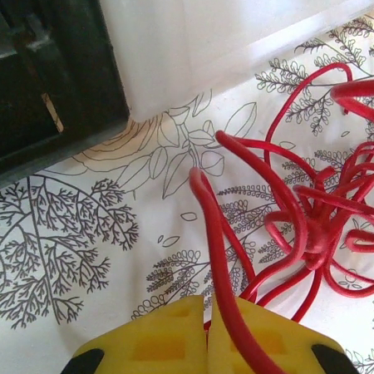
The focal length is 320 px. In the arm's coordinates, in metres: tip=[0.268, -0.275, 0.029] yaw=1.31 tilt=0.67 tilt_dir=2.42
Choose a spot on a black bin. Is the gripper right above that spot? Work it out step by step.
Black bin: pixel (8, 85)
Going straight down, the gripper lands at: (192, 302)
Gap right in the picture ≈ -0.048 m
Gap up in the picture ≈ 0.048 m
Picture right, in the arm's axes = (cos(yaw), sin(yaw)) = (cos(1.31), sin(1.31)) = (0.258, 0.966)
Picture up, in the arm's axes = (-sin(yaw), cos(yaw)) = (-0.966, 0.258)
Move = gap right * picture right + gap up * picture up = -0.048 * (0.258, 0.966) + 0.048 * (-0.966, 0.258) = (-0.059, -0.034) m
Goal = tip + move = (0.268, -0.275) + (-0.059, -0.034) = (0.209, -0.309) m
Distance to move = sqrt((-0.059)^2 + (-0.034)^2) = 0.068 m
Lined up (within 0.02 m)? 0.068 >= 0.02, so no
